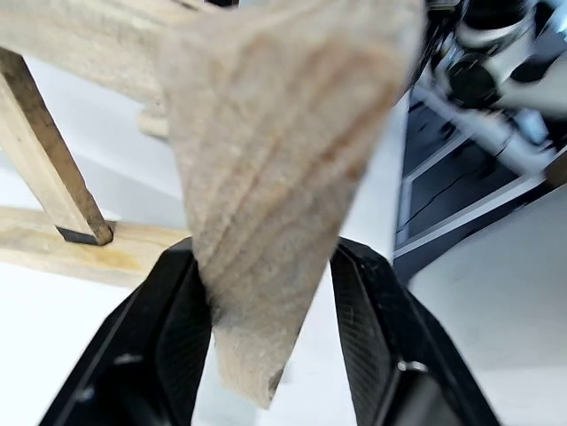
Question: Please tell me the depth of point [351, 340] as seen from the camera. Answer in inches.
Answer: approximately 2.7 inches

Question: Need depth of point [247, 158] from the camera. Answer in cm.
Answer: approximately 5.3 centimetres

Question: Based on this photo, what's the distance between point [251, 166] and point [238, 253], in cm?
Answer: approximately 2.1 centimetres

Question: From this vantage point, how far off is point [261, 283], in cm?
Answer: approximately 6.5 centimetres

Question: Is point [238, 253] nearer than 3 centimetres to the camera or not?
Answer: nope

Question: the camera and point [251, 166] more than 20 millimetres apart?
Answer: yep

